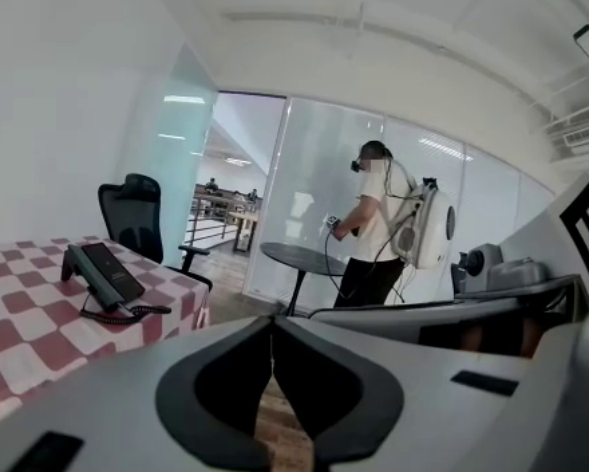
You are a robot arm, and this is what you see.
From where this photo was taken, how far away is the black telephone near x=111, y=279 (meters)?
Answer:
0.36 m
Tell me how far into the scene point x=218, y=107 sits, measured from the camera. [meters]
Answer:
2.28 m
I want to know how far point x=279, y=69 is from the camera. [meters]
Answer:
1.91 m
